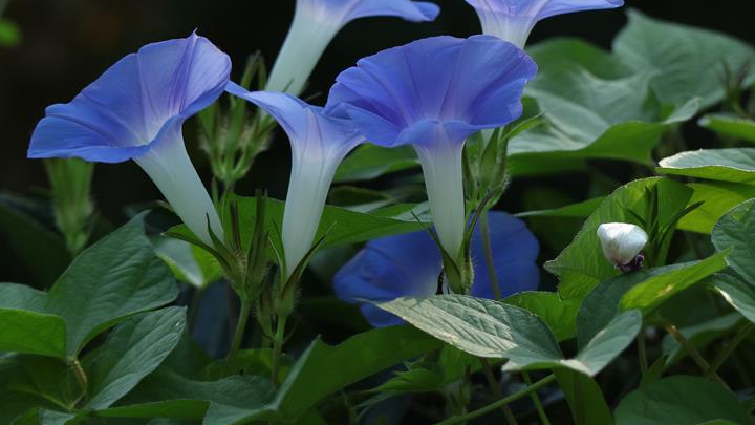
### dist the large green leaf near (512, 332) to the trumpet-shaped flower tube near (436, 108)? (in cm) No need to be exact. Use a full sentence.
Measured in 3D, the distance from the large green leaf near (512, 332) to the trumpet-shaped flower tube near (436, 108) is 8 cm.

### Straight-line distance, pixel (14, 367) to pixel (187, 404)? (in cm) No need to be exact. Use a full sentence.
The segment joining pixel (14, 367) and pixel (187, 404) has a length of 8 cm.

### Where along the depth axis is the large green leaf near (512, 332), counting from the camera? (in cm) No need to be exact. Use a full sentence.
By my estimate, the large green leaf near (512, 332) is 50 cm from the camera.

### How much distance lies between pixel (164, 55) and pixel (229, 399), point to point? (in cm) No need to be exact. Use a full sentence.
In the real scene, pixel (164, 55) and pixel (229, 399) are separated by 11 cm, point to point.

### What's the camera depth reading for pixel (164, 55)? (in cm) No need to be exact. Use a full sentence.
Looking through the camera, pixel (164, 55) is about 53 cm away.

### How far does pixel (14, 367) lie from the point of view of this shot? (in cm) No need to be exact. Use a full sentence.
The camera sees pixel (14, 367) at a depth of 56 cm.

